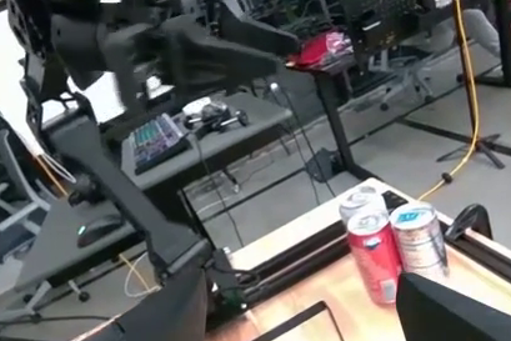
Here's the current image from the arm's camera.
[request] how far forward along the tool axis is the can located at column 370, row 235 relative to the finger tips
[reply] Approx. 36.2 centimeters
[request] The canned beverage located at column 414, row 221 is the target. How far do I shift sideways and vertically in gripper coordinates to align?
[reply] Right: 14.9 centimeters, down: 11.2 centimeters
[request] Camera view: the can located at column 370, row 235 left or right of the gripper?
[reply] Right
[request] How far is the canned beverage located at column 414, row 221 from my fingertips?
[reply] Approx. 38.4 centimeters
